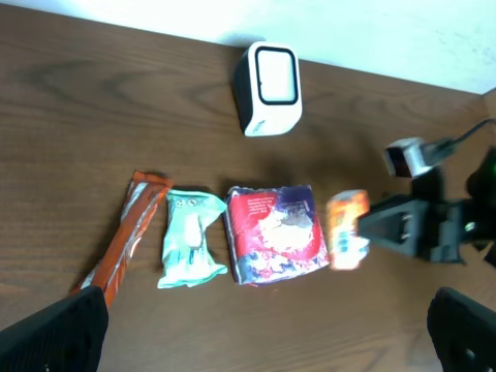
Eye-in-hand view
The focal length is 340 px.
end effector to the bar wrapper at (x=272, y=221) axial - 0.302m.
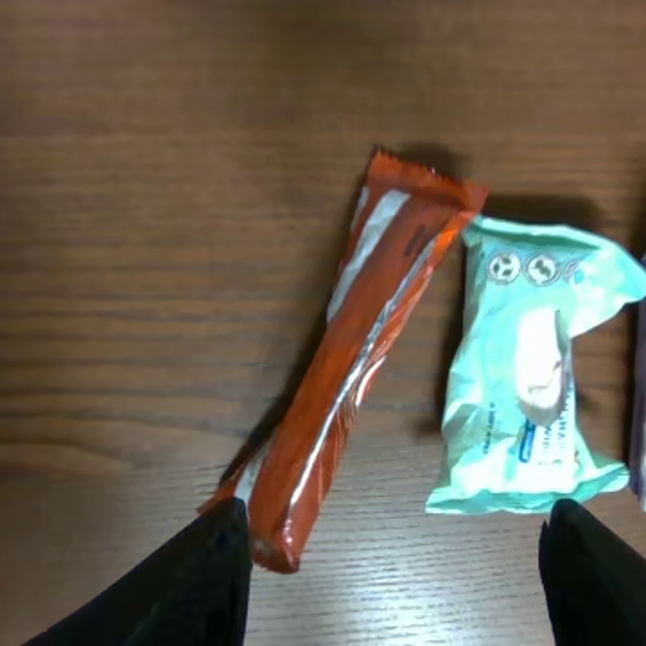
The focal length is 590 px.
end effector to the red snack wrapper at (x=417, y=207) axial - 0.157m.
